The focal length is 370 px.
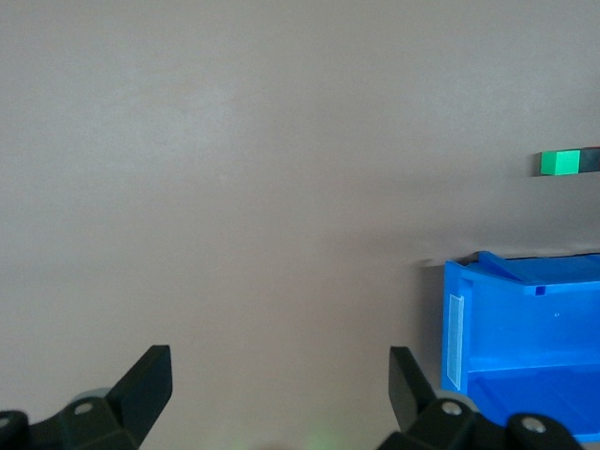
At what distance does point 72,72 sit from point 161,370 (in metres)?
0.572

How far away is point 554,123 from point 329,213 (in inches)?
14.61

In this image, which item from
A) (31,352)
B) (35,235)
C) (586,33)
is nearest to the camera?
(586,33)

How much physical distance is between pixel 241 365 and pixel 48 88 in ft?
1.746

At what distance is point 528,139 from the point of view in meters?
0.567

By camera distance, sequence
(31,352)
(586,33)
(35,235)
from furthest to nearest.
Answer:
(31,352)
(35,235)
(586,33)

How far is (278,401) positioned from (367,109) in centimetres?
51.8

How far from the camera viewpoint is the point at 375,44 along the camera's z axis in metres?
0.541

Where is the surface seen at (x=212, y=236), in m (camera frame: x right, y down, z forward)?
(-0.140, 0.018, 0.599)

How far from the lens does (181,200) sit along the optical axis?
0.588 meters

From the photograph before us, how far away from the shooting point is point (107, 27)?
0.538 metres

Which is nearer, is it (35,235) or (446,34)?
(446,34)

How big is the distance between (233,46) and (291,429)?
651 mm

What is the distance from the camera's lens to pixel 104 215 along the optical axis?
593mm

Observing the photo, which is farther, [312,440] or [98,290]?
[312,440]

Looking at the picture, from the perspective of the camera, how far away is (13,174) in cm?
58.1

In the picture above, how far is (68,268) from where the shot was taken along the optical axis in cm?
61.0

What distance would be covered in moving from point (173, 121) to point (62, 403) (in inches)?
21.23

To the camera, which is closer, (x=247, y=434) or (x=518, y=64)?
(x=518, y=64)

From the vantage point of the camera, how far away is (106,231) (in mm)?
598

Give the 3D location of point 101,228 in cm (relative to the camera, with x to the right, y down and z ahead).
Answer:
(-31.9, 0.5, 59.7)

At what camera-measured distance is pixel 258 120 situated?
56.3cm

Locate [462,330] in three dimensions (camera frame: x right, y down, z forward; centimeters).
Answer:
(24.5, 15.9, 55.1)
